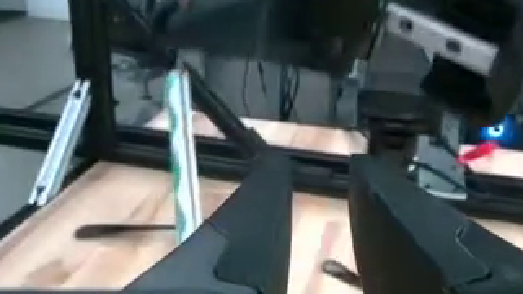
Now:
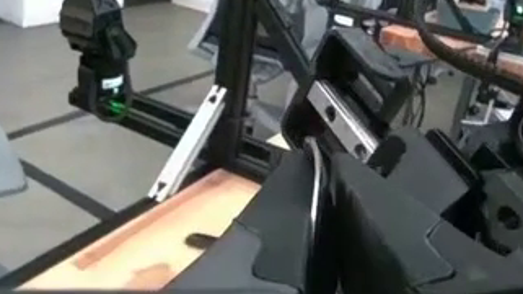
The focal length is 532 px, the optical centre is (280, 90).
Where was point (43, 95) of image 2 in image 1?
out of view
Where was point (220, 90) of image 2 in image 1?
[84, 84]
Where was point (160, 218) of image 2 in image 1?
[44, 220]
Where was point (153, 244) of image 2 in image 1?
[43, 245]
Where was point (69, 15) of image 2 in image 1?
out of view
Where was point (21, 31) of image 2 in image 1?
out of view
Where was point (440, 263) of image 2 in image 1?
on the gripper
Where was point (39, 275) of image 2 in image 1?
out of view
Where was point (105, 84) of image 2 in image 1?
out of view
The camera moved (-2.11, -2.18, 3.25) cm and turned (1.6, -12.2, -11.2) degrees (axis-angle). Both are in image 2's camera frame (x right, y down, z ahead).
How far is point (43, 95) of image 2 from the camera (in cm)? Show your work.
In image 1: out of view, so can't triangulate
Estimated depth ≈ 286.2 cm
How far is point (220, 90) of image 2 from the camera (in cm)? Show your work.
In image 1: (84, 84)
Lens distortion: small
Without the rotation = (84, 84) rotated by (-1.6, 12.2, 11.2) degrees = (208, 73)
Shift in y = 73 - 90 = -17 px
Pixels from centre = 73 - 90 = -17 px
Depth = (focal length * move down - pixels from centre * move ahead) / shift = (532 * (-2.18) - (-17) * 3.25) / (-17) = (-1159.76 - (-55.25)) / (-17) = -1104.51 / (-17) = 65.0 cm
